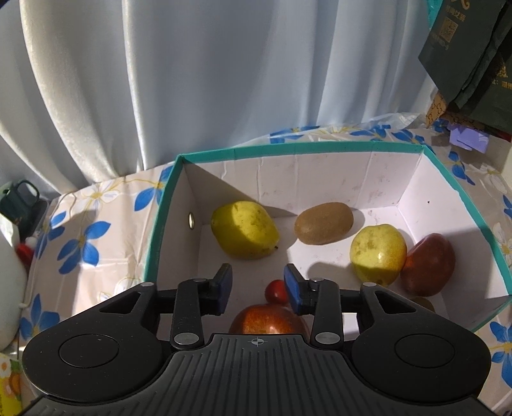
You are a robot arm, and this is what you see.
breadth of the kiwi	46 millimeters
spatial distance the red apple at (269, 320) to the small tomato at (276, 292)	52 millimeters
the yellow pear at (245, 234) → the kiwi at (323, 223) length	87 millimeters
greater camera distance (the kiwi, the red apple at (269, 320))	The kiwi
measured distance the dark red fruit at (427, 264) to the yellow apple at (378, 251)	56 millimeters
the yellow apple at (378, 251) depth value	206 millimeters
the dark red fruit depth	185 millimeters
